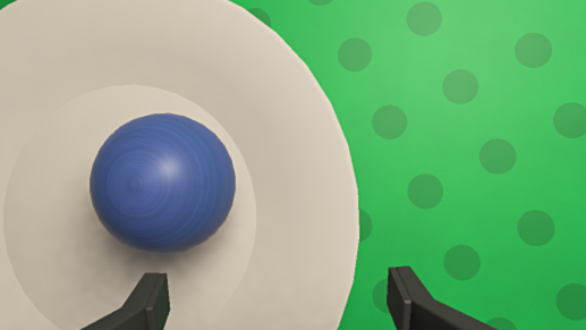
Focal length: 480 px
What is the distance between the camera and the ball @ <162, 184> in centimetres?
19.6
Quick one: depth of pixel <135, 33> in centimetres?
25.9
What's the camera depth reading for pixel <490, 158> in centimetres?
25.1
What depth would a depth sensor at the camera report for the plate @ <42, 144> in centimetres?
27.1
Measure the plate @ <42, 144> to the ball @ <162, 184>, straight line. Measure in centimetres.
11.8
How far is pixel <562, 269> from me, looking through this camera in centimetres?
24.5
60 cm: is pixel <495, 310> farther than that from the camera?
no
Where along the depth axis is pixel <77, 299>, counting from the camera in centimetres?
26.6
